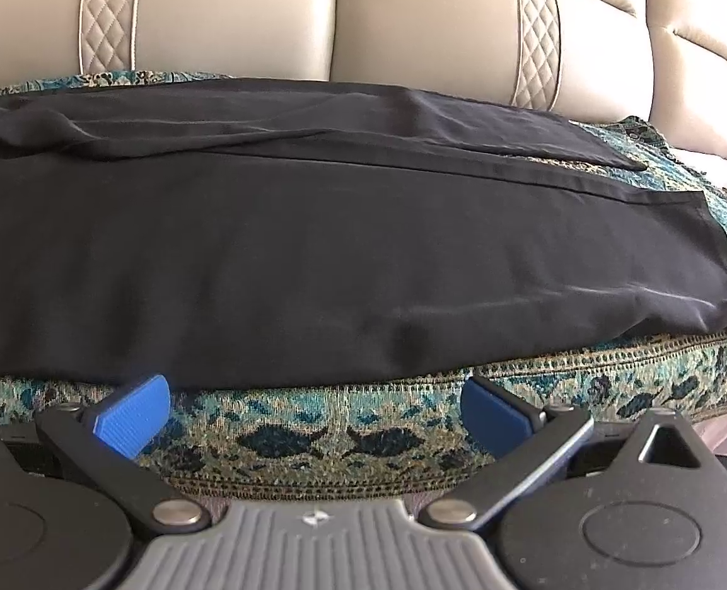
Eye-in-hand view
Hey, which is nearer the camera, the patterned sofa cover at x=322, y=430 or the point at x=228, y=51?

patterned sofa cover at x=322, y=430

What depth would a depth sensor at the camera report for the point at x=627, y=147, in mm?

570

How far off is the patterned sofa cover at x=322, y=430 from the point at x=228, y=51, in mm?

564

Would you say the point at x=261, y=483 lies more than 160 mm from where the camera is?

Yes

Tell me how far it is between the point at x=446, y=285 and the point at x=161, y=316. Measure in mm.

155

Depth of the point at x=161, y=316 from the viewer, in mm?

221

